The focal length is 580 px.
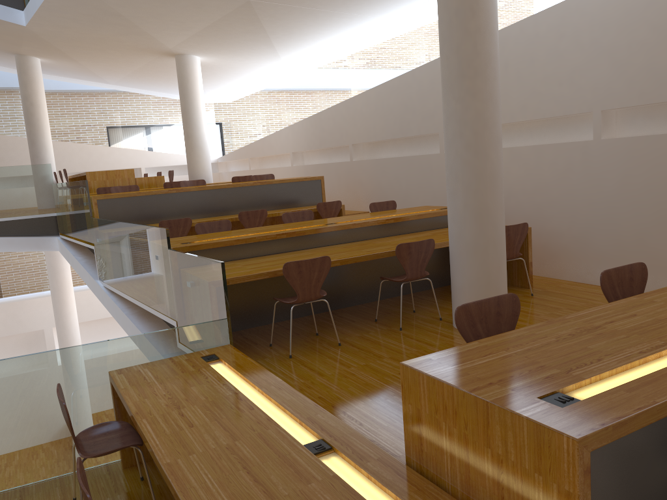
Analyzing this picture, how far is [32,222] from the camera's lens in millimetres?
9168

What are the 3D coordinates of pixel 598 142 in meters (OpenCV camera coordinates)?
(2.45, -0.99, 5.33)

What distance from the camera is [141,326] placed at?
5736mm

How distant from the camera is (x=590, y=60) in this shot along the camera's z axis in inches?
208

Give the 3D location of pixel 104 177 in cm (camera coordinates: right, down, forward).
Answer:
(-379, -120, 956)

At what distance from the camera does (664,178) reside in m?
4.85

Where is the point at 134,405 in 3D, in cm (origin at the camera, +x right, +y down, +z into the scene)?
(-99, 78, 288)

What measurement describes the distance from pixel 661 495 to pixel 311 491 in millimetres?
1084

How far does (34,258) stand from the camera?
13.2 m

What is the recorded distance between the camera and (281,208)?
8.19m

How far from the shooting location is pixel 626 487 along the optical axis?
1591 millimetres

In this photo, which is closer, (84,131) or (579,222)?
(579,222)

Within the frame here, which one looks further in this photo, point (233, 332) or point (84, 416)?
point (233, 332)

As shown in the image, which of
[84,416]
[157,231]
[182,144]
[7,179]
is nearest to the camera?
[84,416]

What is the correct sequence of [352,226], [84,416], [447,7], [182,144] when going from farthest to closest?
[182,144] > [352,226] > [447,7] > [84,416]

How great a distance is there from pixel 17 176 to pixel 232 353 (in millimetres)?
6872

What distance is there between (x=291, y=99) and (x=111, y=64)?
3.56m

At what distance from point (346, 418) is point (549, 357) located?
1.36m

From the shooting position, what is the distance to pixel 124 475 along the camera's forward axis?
341cm

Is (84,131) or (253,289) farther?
(84,131)

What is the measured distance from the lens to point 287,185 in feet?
26.9

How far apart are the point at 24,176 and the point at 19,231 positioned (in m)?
0.90

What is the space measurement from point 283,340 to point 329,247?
105 cm
